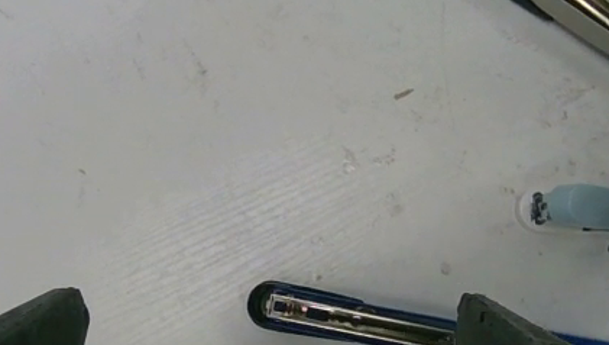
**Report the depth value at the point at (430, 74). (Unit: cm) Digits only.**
40

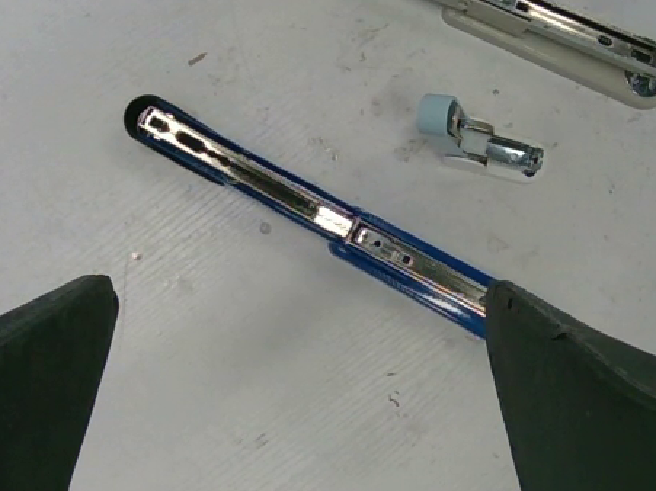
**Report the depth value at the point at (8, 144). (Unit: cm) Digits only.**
37

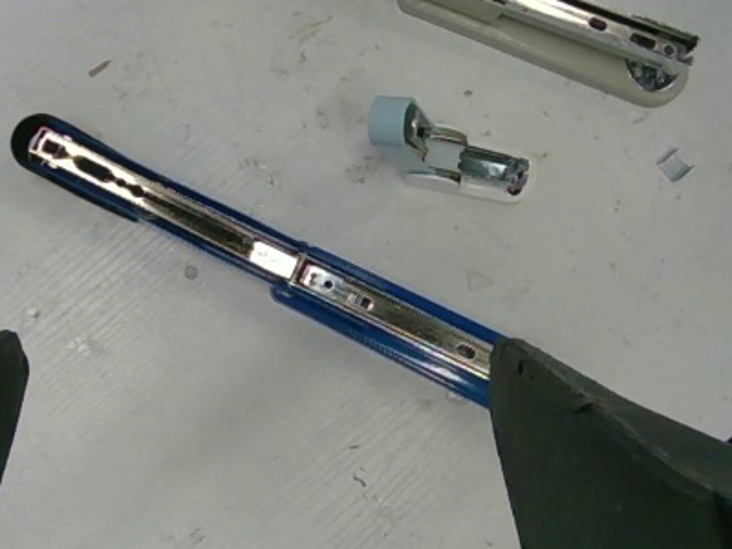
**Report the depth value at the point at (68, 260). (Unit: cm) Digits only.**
37

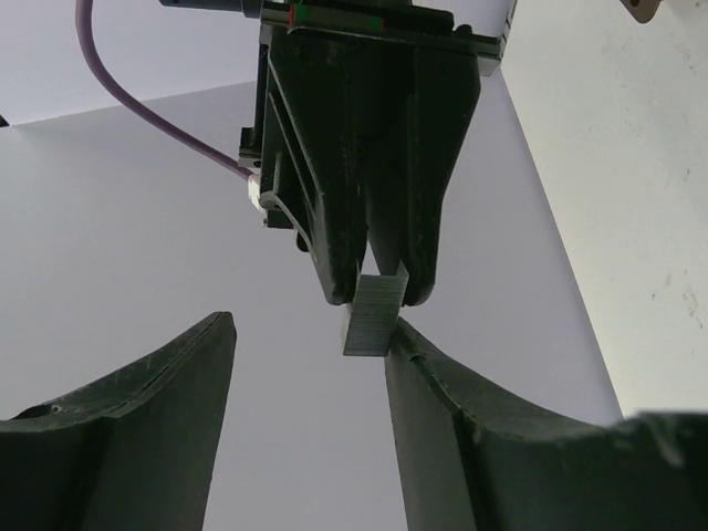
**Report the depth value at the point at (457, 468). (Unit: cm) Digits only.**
7

